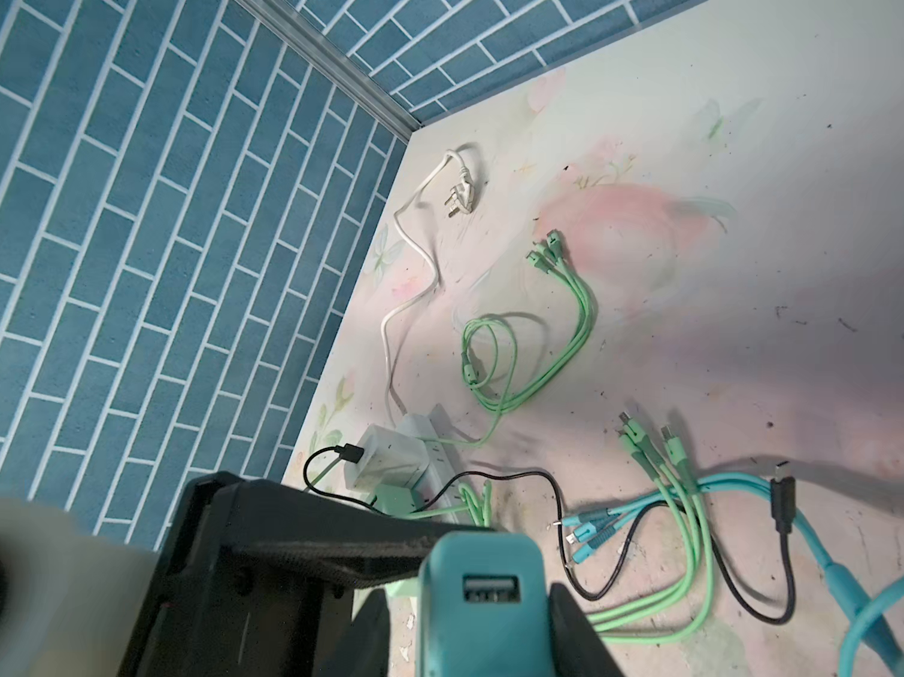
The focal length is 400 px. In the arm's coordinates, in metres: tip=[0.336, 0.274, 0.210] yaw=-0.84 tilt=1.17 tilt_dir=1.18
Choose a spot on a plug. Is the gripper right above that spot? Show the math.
Plug: at (482, 627)
Going straight down, the gripper lands at: (456, 606)
Offset right in the image ≈ 0.013 m
Offset up in the image ≈ -0.004 m
Image right, in the arm's axes = (cos(yaw), sin(yaw)) = (cos(-0.84), sin(-0.84)) = (0.667, -0.745)
Image up, in the arm's axes = (-sin(yaw), cos(yaw)) = (0.745, 0.667)
Move = offset right * image right + offset up * image up = 0.013 * (0.667, -0.745) + (-0.004) * (0.745, 0.667) = (0.006, -0.012) m
New position = tip + move = (0.336, 0.274) + (0.006, -0.012) = (0.342, 0.262) m
Distance to move = sqrt(0.006^2 + (-0.012)^2) = 0.013 m
Lined up (within 0.02 m)? 0.013 < 0.02, so yes
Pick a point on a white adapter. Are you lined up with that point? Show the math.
White adapter: at (385, 459)
Going straight down, the gripper lands at: (456, 606)
Offset right in the image ≈ -0.208 m
Offset up in the image ≈ 0.109 m
Image right, in the arm's axes = (cos(yaw), sin(yaw)) = (cos(-0.84), sin(-0.84)) = (0.667, -0.745)
Image up, in the arm's axes = (-sin(yaw), cos(yaw)) = (0.745, 0.667)
Move = offset right * image right + offset up * image up = -0.208 * (0.667, -0.745) + 0.109 * (0.745, 0.667) = (-0.058, 0.228) m
New position = tip + move = (0.336, 0.274) + (-0.058, 0.228) = (0.278, 0.502) m
Distance to move = sqrt((-0.058)^2 + 0.228^2) = 0.235 m
Lined up (within 0.02 m)? 0.235 >= 0.02, so no
